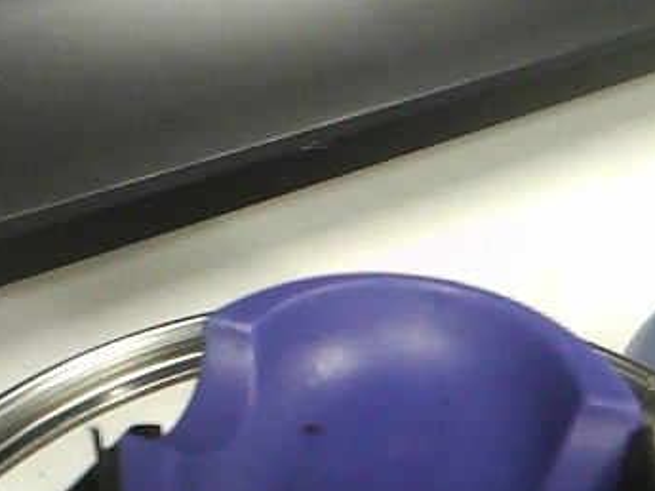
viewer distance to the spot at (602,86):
376 mm
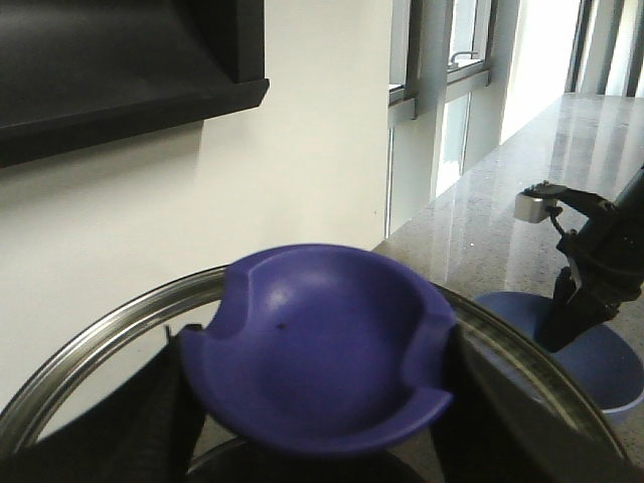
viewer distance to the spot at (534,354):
163 mm
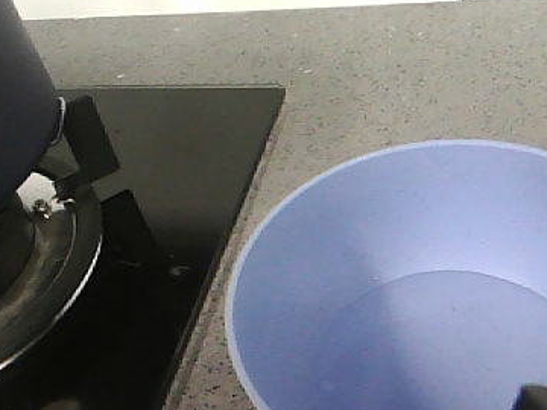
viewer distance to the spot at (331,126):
434 mm
